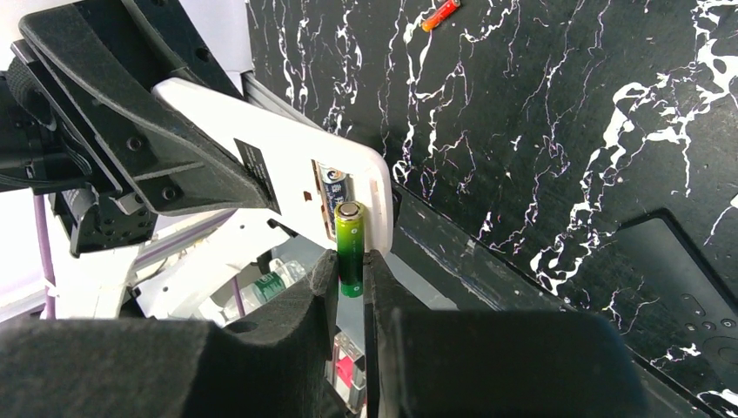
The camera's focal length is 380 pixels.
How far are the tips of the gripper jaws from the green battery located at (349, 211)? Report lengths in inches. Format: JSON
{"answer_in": 1.1}

